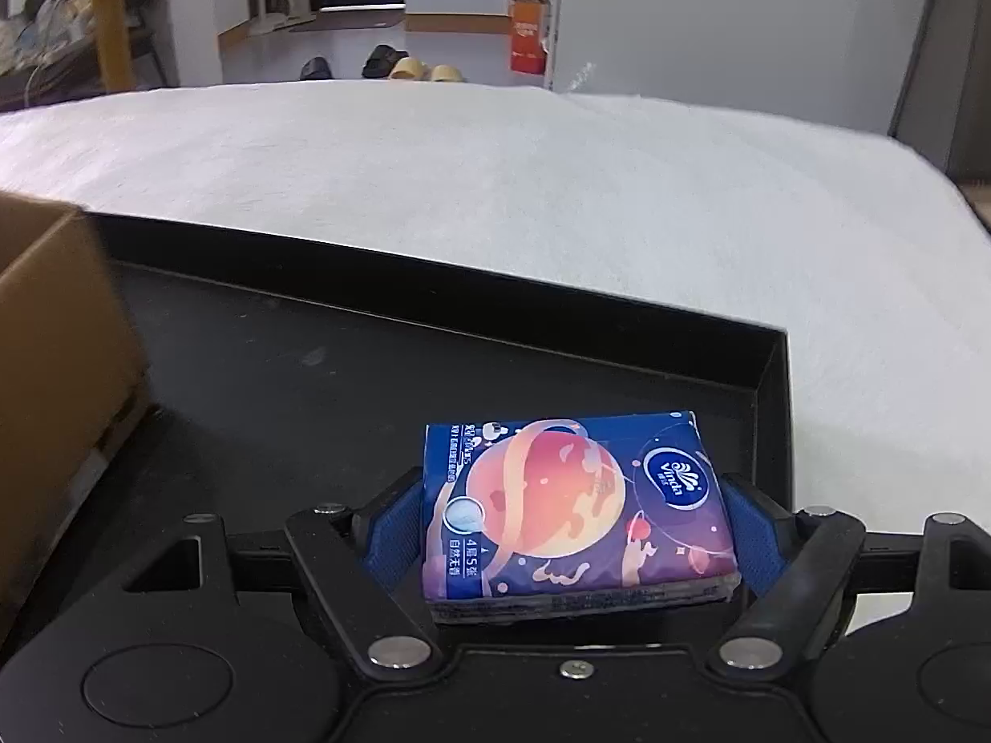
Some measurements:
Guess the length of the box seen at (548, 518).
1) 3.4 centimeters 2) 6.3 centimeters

2

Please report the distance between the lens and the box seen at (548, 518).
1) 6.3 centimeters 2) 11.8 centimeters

2

